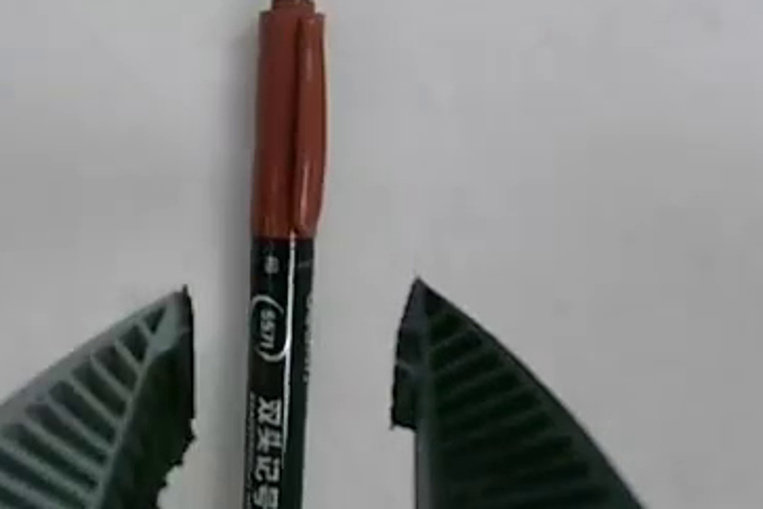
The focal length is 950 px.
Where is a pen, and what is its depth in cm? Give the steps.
Location: (289, 97)
Opposite edges: (250, 325), (307, 327)
Apparent size = sqrt((307 - 250)^2 + (327 - 325)^2) = 57 px
True size: about 1.1 cm
Depth = focal length * true size / apparent size = 950 * 1.1 / 57 = 18.3 cm
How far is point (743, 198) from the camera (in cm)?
18.5
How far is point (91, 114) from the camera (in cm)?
19.5
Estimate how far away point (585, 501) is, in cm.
9.1
